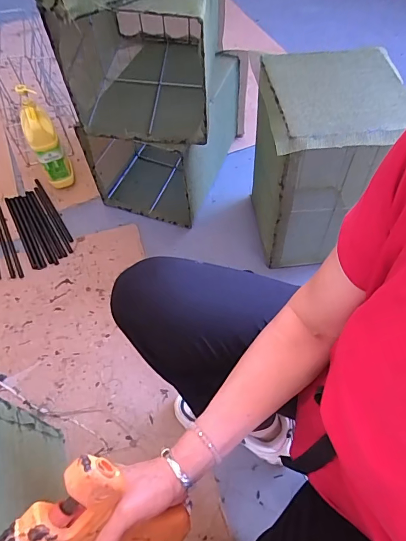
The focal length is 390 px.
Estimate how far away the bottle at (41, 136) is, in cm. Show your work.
Opposite edges: (17, 84), (65, 188)
True size ≈ 31.5 cm
Size in the image = sqrt((65 - 17)^2 + (188 - 84)^2) = 115 px
Distance from the camera = focal length * true size / size in the image = 390 * 31.5 / 115 = 106.8 cm
